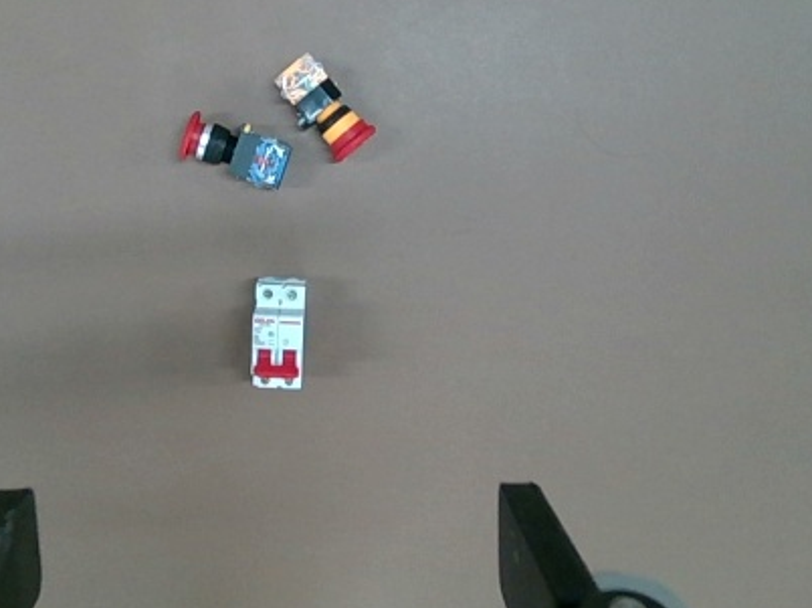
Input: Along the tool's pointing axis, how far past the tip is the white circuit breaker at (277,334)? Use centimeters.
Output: 37.4
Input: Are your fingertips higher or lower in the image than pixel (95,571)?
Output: Higher
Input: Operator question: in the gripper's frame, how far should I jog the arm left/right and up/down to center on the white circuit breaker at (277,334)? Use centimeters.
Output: left 1.5 and down 6.7
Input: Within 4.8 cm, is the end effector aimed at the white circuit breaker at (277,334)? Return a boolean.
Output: False
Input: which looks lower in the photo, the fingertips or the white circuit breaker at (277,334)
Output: The fingertips
